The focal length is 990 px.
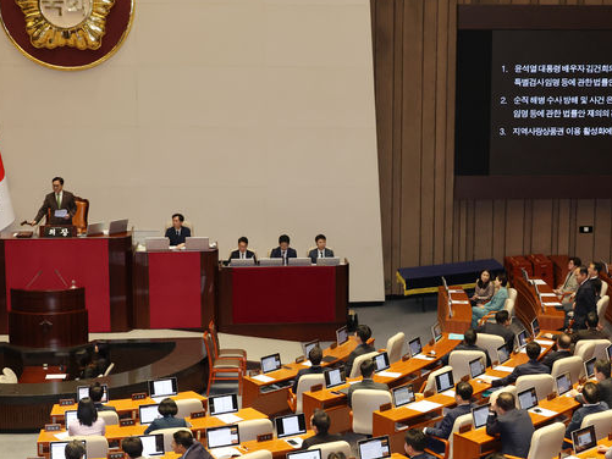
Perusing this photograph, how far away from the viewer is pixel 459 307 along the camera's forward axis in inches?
525

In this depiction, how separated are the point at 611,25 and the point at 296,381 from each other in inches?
362

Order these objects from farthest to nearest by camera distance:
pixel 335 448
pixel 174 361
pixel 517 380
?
1. pixel 174 361
2. pixel 517 380
3. pixel 335 448

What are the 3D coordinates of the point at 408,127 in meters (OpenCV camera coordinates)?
(1.75, -1.74, 16.73)

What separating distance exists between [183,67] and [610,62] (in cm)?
700

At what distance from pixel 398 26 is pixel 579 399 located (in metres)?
9.14

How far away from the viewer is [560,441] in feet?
25.7

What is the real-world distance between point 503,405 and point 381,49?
31.7 ft

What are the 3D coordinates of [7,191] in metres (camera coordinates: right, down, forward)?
(-4.47, -0.58, 15.08)

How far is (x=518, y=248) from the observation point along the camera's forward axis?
56.5 feet

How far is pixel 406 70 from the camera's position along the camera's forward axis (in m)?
16.6

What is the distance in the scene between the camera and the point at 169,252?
13554 mm

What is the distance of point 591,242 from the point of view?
17.3m

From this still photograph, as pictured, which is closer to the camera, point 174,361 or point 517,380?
point 517,380

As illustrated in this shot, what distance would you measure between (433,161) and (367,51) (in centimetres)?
249

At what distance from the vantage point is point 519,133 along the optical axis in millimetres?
16214

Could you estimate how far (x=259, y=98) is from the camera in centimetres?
1537

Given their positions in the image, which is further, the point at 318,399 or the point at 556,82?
the point at 556,82

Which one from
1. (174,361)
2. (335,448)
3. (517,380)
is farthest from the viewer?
(174,361)

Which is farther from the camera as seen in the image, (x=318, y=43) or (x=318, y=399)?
(x=318, y=43)

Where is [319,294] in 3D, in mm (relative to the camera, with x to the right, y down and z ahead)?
(190, 921, 13900)

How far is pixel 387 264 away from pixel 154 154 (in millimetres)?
4513

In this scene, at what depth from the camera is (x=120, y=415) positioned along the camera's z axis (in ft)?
30.8
